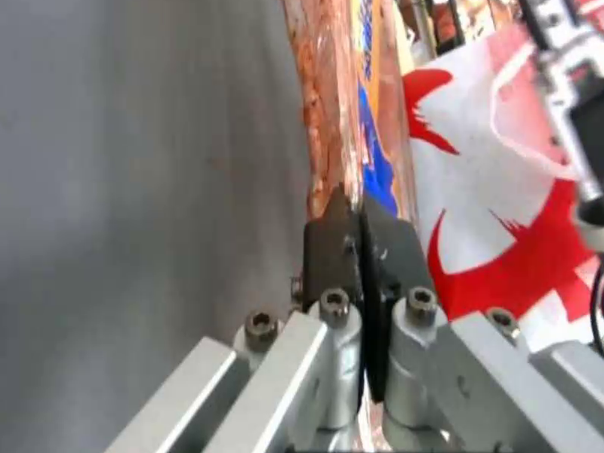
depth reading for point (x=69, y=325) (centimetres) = 10
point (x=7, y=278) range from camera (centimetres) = 9
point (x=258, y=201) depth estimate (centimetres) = 19
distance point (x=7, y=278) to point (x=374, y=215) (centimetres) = 10
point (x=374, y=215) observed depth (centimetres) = 12
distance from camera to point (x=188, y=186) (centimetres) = 15
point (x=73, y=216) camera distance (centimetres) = 11
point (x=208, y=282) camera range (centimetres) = 15
